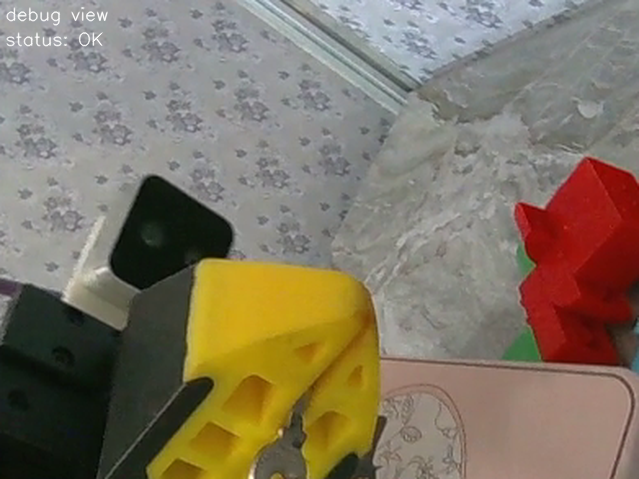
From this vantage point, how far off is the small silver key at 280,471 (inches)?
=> about 5.3 in
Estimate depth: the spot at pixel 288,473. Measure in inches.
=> about 5.3 in
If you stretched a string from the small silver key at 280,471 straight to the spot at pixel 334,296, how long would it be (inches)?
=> about 1.5 in
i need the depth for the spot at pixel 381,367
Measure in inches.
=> about 14.9 in
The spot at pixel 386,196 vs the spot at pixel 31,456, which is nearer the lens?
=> the spot at pixel 31,456
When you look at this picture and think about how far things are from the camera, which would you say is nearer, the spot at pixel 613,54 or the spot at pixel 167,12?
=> the spot at pixel 613,54
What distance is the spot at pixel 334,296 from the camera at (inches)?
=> about 5.3 in
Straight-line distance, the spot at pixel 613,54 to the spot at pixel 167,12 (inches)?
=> about 19.4 in
